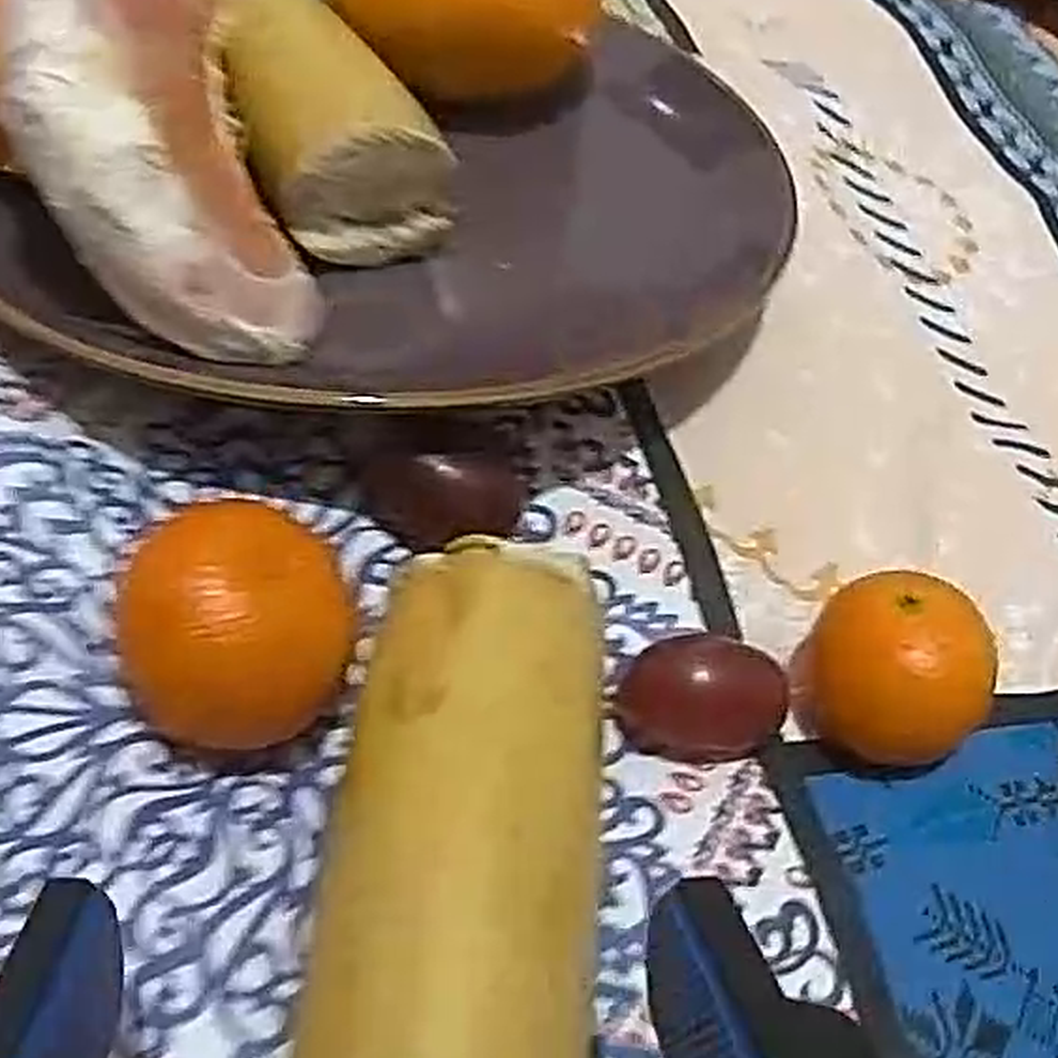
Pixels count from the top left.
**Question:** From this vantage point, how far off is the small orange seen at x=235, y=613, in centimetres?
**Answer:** around 16.0 cm

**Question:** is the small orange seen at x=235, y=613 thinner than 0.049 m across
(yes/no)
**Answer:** yes

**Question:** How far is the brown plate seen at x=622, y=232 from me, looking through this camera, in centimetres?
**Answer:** around 24.6 cm

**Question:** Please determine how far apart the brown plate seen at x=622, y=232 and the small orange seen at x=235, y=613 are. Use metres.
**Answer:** around 0.141 m

